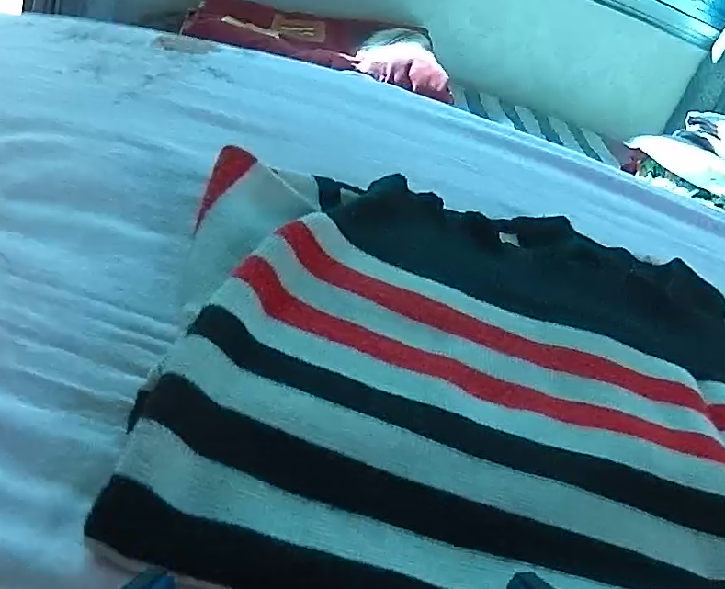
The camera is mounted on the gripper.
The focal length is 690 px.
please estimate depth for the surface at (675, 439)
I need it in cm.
About 26.4 cm.
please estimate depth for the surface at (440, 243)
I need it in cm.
About 35.4 cm.
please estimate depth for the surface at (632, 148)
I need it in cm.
About 158.1 cm.
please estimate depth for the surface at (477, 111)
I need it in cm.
About 173.2 cm.
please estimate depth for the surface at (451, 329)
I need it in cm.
About 29.0 cm.
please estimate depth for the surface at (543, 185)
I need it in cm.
About 51.9 cm.
